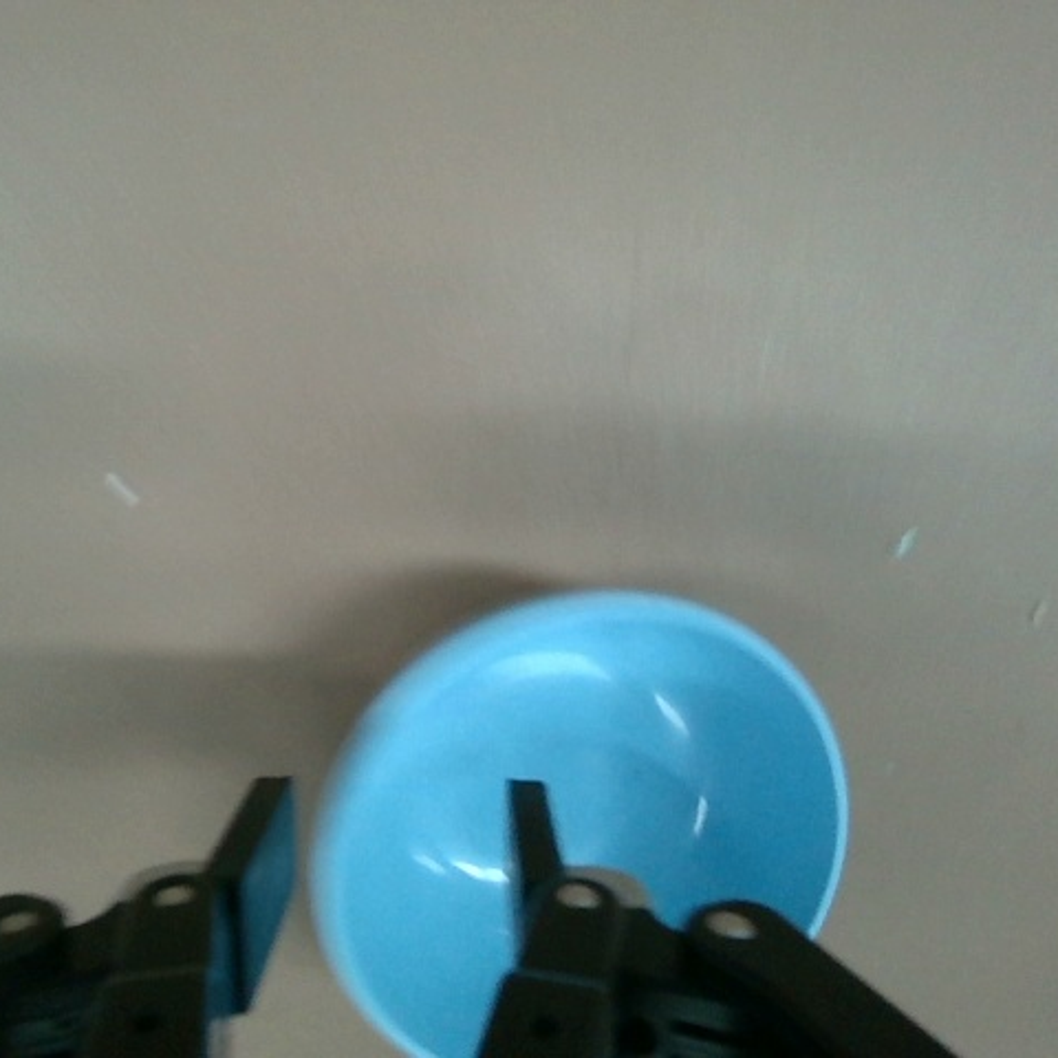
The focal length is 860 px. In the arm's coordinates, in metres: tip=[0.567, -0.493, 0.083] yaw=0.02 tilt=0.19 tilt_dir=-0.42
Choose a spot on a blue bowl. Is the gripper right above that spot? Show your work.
Blue bowl: at (679, 743)
Going straight down, the gripper lands at: (377, 772)
Offset right in the image ≈ 0.083 m
Offset up in the image ≈ -0.007 m (as if seen from straight overhead; perspective puts the point's pixel above the landing spot)
Image right, in the arm's axes = (cos(yaw), sin(yaw)) = (cos(0.02), sin(0.02)) = (1.000, 0.020)
Image up, in the arm's axes = (-sin(yaw), cos(yaw)) = (-0.020, 1.000)
Move = offset right × image right + offset up × image up = 0.083 × (1.000, 0.020) + (-0.007) × (-0.020, 1.000) = (0.083, -0.005) m
Target = tip + move = (0.567, -0.493) + (0.083, -0.005) = (0.650, -0.498) m
Length of the move = √(0.083² + (-0.005)²) = 0.083 m
Lined up (within 0.02 m)? 0.083 ≥ 0.02, so no
